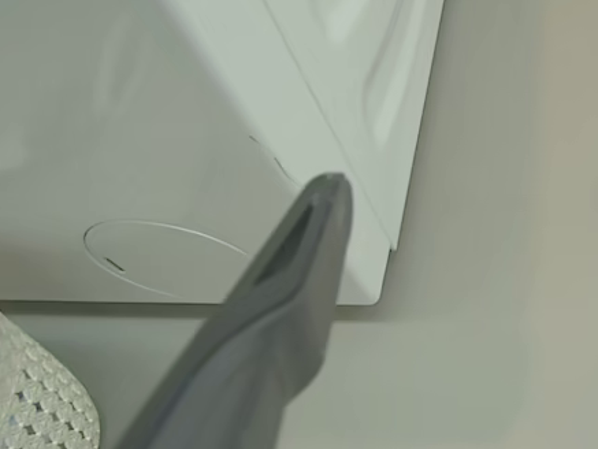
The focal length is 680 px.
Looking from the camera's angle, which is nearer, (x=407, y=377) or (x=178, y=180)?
(x=178, y=180)

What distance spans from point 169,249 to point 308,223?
1.107 ft

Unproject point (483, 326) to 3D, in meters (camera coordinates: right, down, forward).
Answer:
(0.121, 0.069, 0.439)

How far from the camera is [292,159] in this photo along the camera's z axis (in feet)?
1.108

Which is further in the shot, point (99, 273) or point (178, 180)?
point (99, 273)

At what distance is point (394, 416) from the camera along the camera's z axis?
16.86 inches

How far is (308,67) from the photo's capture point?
351 mm

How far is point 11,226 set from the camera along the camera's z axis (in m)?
0.440

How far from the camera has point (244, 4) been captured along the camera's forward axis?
0.970 feet

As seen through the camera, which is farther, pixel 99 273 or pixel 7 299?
pixel 7 299

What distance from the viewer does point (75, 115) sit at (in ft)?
1.078

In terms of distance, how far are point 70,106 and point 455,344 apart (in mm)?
268

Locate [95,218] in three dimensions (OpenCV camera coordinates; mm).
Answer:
(-112, -4, 411)

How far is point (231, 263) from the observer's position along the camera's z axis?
1.405 ft

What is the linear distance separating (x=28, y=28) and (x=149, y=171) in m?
0.091

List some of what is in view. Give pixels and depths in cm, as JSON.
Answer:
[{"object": "round cover", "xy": [162, 256], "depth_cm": 43.7}]

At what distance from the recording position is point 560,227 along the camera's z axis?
0.461 meters

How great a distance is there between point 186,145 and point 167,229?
0.089m
